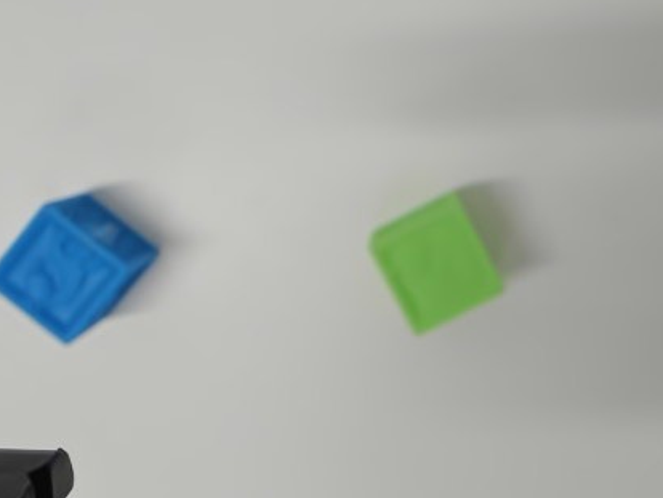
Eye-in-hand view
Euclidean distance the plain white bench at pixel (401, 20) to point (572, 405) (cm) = 24.5
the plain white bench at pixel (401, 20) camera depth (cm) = 45.0
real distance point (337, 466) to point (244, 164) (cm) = 18.9
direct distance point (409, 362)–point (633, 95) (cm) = 20.0
